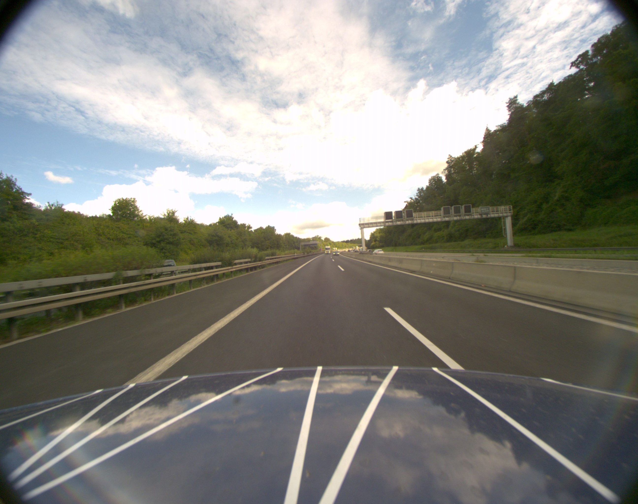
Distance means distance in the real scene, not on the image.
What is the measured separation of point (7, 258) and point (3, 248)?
2.10 metres

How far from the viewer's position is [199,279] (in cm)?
1161

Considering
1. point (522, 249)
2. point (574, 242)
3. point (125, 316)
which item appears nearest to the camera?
point (125, 316)

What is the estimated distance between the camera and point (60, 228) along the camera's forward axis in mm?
28453

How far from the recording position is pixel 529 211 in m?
50.9

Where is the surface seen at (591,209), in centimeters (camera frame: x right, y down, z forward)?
(4661, -764, 3843)

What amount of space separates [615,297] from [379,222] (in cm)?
3800

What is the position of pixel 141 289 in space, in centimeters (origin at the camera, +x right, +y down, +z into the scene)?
(-639, 123, 800)

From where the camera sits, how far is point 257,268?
24631mm

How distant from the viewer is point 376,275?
557 inches

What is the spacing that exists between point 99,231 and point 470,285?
150ft

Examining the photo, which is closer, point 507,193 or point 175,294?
point 175,294

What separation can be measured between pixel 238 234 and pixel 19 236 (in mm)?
50695

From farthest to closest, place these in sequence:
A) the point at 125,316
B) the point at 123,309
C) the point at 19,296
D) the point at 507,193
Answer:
the point at 507,193, the point at 123,309, the point at 125,316, the point at 19,296

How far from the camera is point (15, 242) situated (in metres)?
24.2

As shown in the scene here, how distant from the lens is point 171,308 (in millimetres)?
7237

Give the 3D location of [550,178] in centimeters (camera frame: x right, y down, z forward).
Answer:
(5643, -1859, 5488)

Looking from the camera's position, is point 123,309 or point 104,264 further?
point 123,309

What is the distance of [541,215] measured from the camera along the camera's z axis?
1748 inches

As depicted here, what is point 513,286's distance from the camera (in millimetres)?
7377

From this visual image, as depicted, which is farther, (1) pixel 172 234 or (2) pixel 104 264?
(1) pixel 172 234

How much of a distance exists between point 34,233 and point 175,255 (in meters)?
17.4

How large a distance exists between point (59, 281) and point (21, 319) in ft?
4.73
